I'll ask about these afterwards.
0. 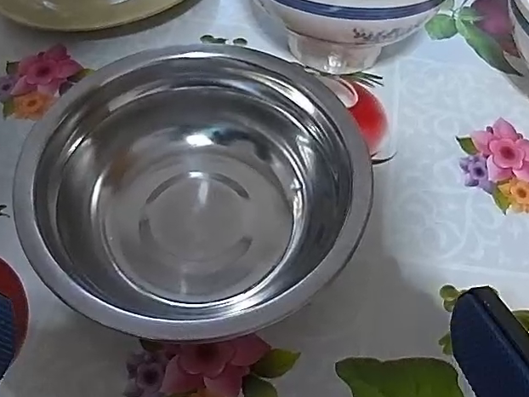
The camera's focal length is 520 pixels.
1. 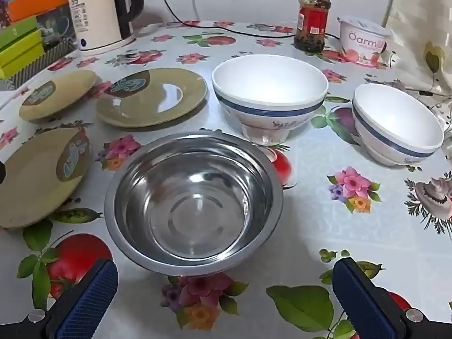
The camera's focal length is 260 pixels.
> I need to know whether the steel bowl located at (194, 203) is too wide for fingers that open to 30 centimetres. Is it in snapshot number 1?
No
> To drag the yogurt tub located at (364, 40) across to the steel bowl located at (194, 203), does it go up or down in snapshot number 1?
Down
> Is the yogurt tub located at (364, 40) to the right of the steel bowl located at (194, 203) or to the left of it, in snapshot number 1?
Right
